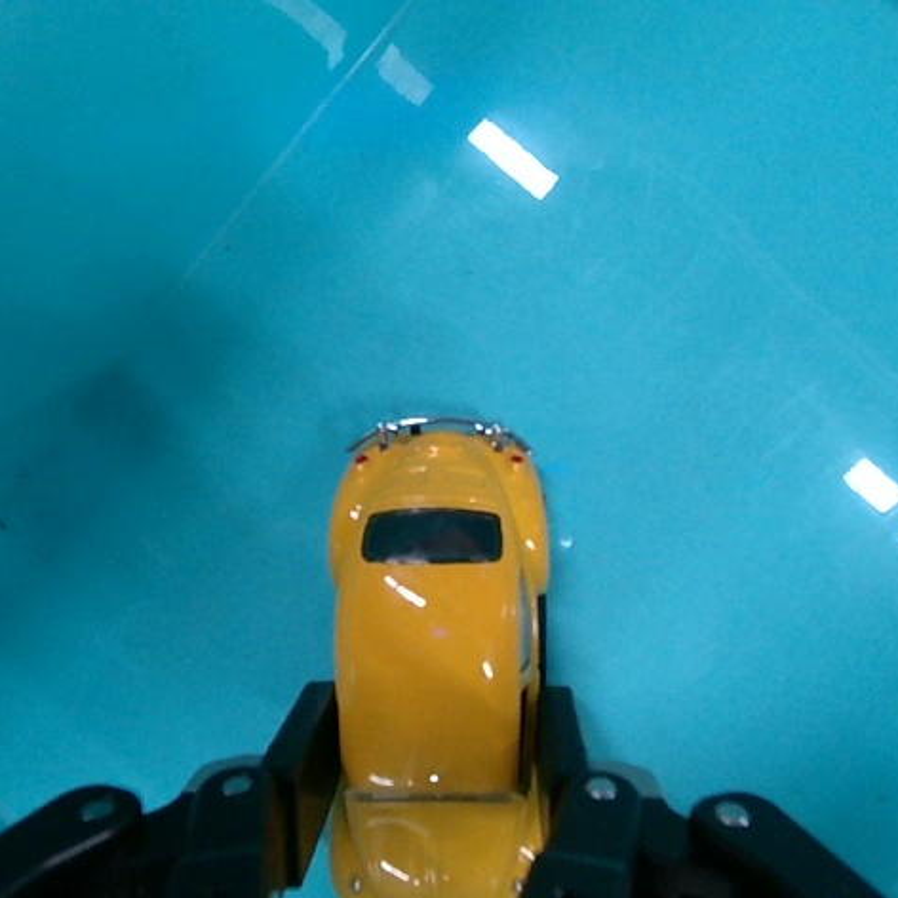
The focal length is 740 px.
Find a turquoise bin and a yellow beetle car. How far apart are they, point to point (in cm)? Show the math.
Turquoise bin: at (771, 284), depth ≈ 16.4 cm
Yellow beetle car: at (440, 522), depth ≈ 14.1 cm
Gap across the image ≈ 8.9 cm
Depth gap = 16.4 - 14.1 = 2.3 cm
Distance = √(gap across the image² + depth gap²) = √(8.9² + 2.3²) = 9.2 cm
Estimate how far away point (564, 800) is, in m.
0.114
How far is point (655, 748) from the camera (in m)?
0.170
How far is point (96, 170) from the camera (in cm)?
13.9
